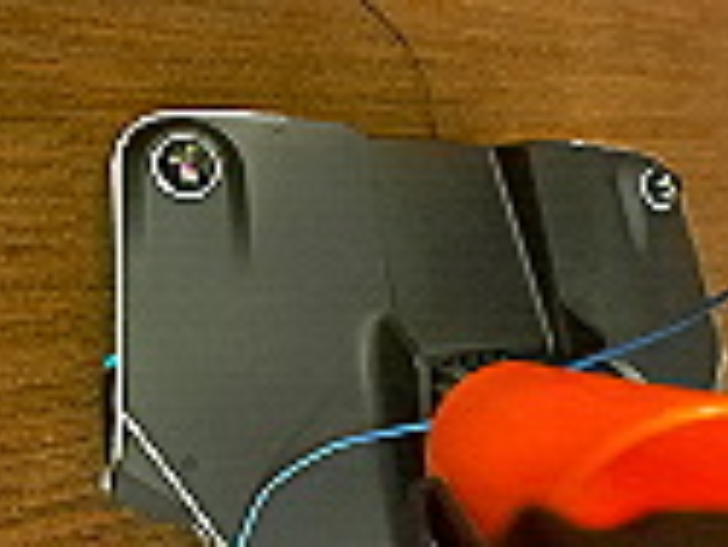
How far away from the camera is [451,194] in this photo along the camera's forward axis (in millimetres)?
588

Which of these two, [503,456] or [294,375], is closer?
[503,456]

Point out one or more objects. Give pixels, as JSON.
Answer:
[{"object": "orange-red round bowl", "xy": [631, 450]}]

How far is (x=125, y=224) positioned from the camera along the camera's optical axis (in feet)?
1.347

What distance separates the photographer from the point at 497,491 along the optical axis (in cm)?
13.2

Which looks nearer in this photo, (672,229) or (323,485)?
(323,485)

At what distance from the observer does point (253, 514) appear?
1.247ft

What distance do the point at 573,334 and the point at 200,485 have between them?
1.260 ft

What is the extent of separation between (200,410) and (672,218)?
58.8 centimetres

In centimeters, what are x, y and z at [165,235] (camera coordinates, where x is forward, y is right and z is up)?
(41.9, -15.8, 3.0)

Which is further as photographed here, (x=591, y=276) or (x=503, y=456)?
(x=591, y=276)

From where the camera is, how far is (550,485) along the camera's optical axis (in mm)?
120

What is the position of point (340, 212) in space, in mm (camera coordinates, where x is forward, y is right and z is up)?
(478, -21, 55)

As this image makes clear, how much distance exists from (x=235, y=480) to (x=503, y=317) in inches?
12.24

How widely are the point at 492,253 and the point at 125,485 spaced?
41.1 centimetres

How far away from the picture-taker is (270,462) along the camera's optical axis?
396mm

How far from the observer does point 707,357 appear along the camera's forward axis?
0.622 m

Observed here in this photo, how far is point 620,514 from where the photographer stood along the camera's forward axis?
15.3 cm
